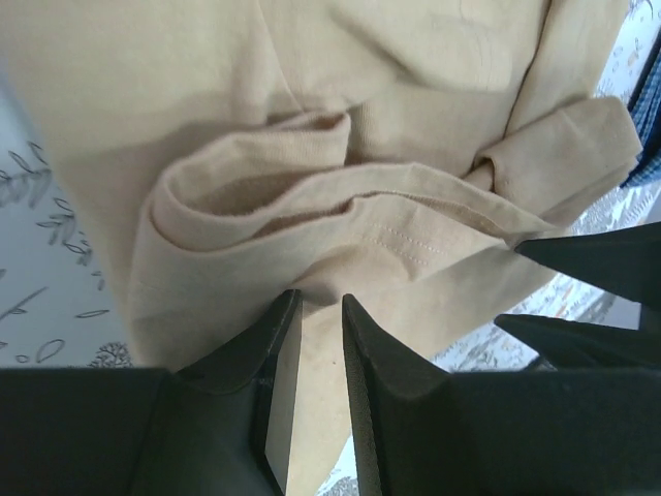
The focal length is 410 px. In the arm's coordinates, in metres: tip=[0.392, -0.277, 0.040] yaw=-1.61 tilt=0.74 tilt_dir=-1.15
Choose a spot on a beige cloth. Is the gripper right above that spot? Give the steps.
Beige cloth: at (249, 150)
Spot straight below the gripper: (313, 296)
Error right in the picture ~ -0.020 m
Error up in the picture ~ 0.060 m
Picture right, in the arm's axes = (cos(yaw), sin(yaw)) = (cos(-1.61), sin(-1.61)) = (-0.039, -0.999)
Picture up, in the arm's axes = (-sin(yaw), cos(yaw)) = (0.999, -0.039)
Move = error right * picture right + error up * picture up = -0.020 * (-0.039, -0.999) + 0.060 * (0.999, -0.039) = (0.061, 0.018) m
New position = tip + move = (0.392, -0.277) + (0.061, 0.018) = (0.453, -0.259) m
Length of the move = sqrt(0.061**2 + 0.018**2) = 0.064 m
Lined up (within 0.02 m)? 0.064 >= 0.02, so no
